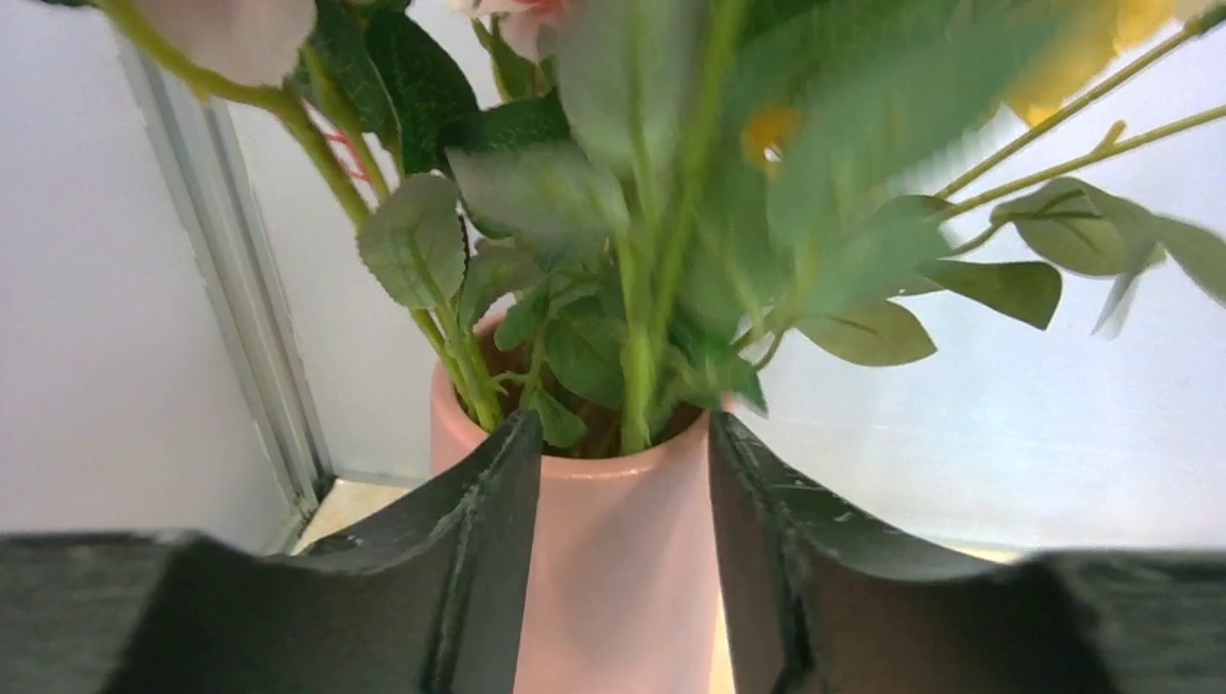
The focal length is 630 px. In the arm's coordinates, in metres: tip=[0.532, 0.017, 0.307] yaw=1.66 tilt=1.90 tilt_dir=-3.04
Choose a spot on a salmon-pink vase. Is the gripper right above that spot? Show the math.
Salmon-pink vase: at (623, 577)
Going straight down, the gripper lands at: (623, 427)
Offset right in the image ≈ 0.001 m
Offset up in the image ≈ -0.007 m
Image right, in the arm's axes = (cos(yaw), sin(yaw)) = (cos(1.66), sin(1.66)) = (-0.089, 0.996)
Image up, in the arm's axes = (-sin(yaw), cos(yaw)) = (-0.996, -0.089)
Move = offset right * image right + offset up * image up = 0.001 * (-0.089, 0.996) + (-0.007) * (-0.996, -0.089) = (0.007, 0.002) m
Goal = tip + move = (0.532, 0.017) + (0.007, 0.002) = (0.539, 0.019) m
Length of the move = sqrt(0.007^2 + 0.002^2) = 0.007 m
Lined up (within 0.02 m)? 0.007 < 0.02, so yes
